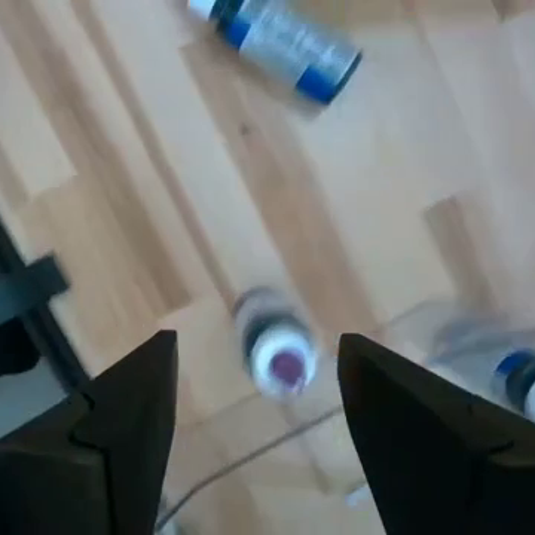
the upright bottle at <277, 358> left or right of hand ... right
axial distance tip to the upright bottle at <277, 358> ... 87 millimeters
wrist frame vert delta from the gripper axis to the upright bottle at <277, 358> ... down by 55 millimeters
